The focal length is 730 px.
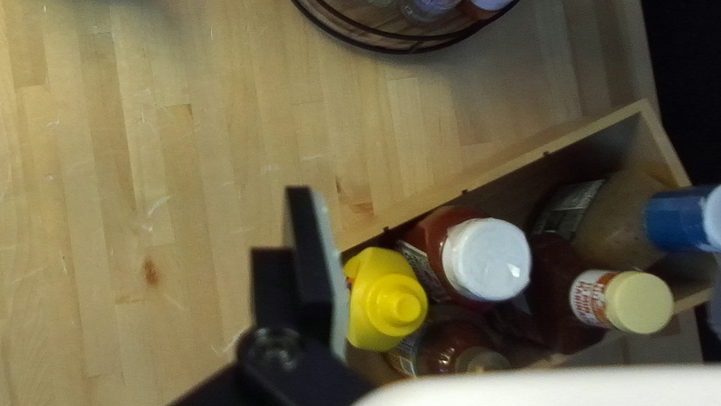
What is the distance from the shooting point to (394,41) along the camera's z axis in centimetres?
62.1

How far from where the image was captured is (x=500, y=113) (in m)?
0.660

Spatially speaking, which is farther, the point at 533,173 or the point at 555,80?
the point at 555,80

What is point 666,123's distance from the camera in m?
0.930

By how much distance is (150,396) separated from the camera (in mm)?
568

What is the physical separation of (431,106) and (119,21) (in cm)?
27.4

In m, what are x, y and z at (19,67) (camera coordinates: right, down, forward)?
(-0.276, -0.111, 0.556)

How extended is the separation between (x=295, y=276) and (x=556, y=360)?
44.3 cm

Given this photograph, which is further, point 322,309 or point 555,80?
point 555,80

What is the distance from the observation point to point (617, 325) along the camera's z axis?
1.539 feet

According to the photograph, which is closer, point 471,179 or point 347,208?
point 471,179

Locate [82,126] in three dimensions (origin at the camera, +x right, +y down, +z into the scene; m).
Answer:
(-0.226, -0.063, 0.566)

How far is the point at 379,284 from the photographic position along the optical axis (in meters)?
0.475

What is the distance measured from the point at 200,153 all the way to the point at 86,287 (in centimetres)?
14.4

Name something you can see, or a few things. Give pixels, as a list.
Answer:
- condiment box [537, 149]

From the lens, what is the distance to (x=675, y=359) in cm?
69.1

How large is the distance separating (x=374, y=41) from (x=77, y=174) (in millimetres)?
270

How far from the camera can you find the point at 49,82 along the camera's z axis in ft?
1.842
